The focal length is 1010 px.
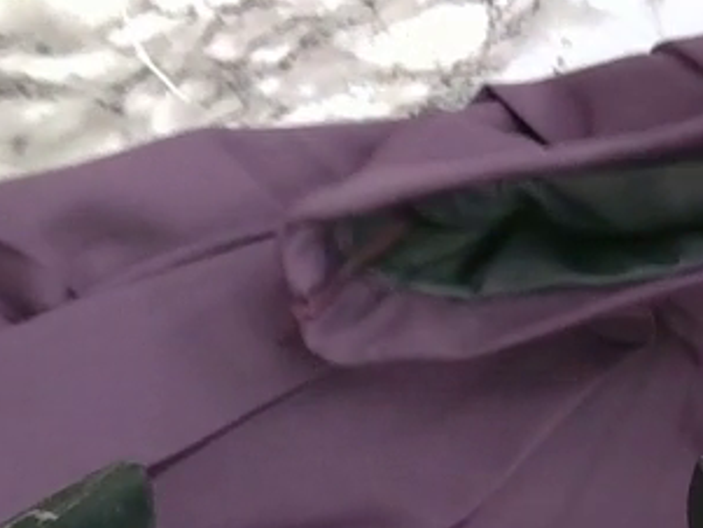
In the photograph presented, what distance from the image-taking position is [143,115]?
0.36 meters

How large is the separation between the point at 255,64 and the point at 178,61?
2.9cm

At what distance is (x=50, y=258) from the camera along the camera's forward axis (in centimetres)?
30.0

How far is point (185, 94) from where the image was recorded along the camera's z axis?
1.202 ft

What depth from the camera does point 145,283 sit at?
12.24 inches

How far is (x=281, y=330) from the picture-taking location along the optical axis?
1.052 feet

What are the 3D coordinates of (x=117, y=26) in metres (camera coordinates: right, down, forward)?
(-0.078, -0.080, 0.364)

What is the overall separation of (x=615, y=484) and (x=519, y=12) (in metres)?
0.23

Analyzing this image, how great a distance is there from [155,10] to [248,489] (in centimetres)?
17.3

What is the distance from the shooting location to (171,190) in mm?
329

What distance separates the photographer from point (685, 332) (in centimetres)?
33.2

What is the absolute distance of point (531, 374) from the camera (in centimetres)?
33.5

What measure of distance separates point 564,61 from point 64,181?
0.25m

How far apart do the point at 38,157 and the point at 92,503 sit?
226mm

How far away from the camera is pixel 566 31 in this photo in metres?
0.47

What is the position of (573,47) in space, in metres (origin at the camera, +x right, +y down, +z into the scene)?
(0.104, -0.100, 0.471)

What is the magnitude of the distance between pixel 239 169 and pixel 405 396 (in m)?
0.09

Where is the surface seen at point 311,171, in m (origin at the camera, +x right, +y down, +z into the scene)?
(-0.012, -0.031, 0.360)
